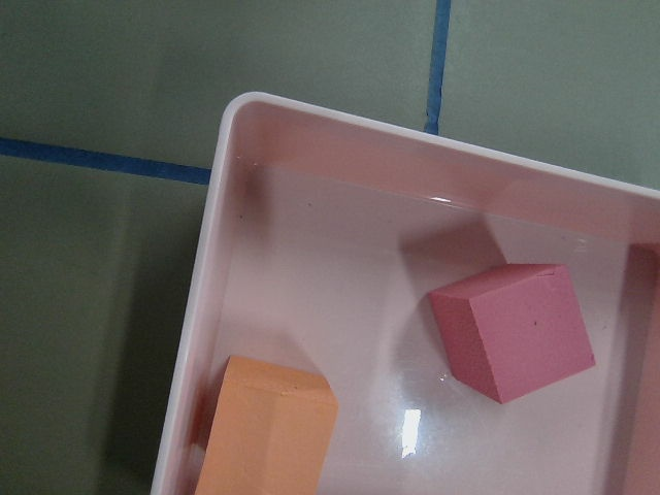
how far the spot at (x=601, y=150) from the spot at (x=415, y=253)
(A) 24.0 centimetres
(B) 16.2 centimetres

B

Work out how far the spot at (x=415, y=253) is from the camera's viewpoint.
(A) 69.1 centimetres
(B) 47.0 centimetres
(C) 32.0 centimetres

C

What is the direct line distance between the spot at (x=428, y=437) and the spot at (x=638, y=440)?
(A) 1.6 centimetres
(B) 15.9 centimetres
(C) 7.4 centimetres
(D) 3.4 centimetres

B

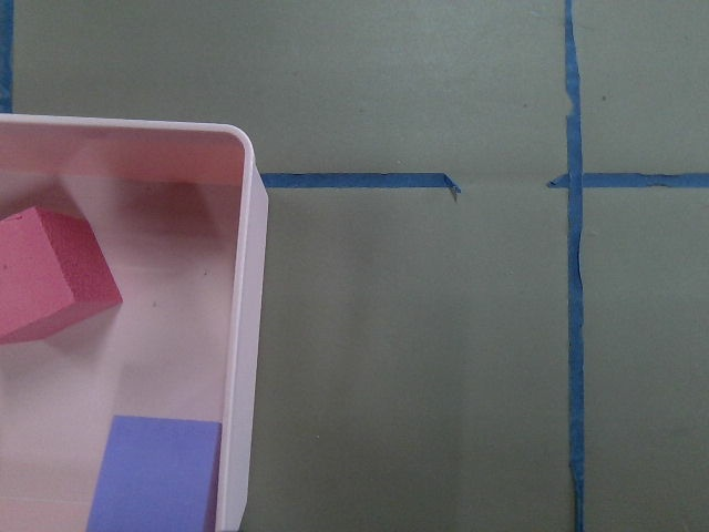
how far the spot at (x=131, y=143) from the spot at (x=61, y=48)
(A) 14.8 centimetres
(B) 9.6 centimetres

A

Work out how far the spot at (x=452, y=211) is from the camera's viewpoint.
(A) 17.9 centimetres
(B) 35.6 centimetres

B

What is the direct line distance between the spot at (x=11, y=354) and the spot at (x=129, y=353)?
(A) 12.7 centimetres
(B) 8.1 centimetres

B

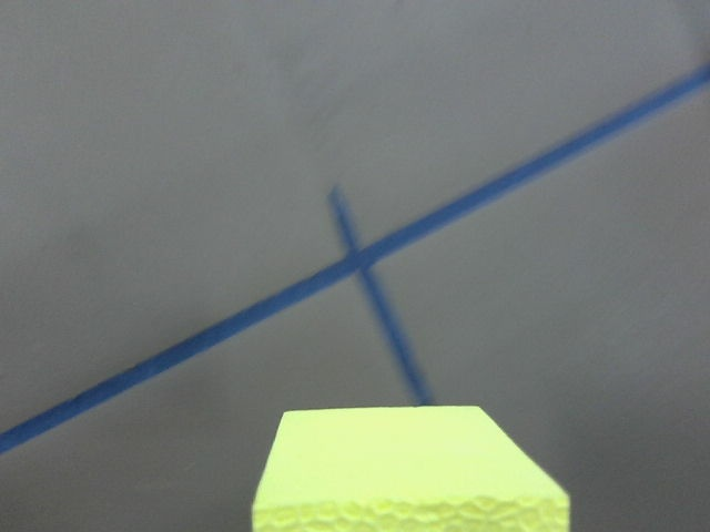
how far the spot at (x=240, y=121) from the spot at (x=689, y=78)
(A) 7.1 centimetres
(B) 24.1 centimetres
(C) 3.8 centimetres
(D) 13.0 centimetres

B

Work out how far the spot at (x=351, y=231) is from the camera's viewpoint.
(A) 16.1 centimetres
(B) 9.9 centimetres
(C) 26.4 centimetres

C

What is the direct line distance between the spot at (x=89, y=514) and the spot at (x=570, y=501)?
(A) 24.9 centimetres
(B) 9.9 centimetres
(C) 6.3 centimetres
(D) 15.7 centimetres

A

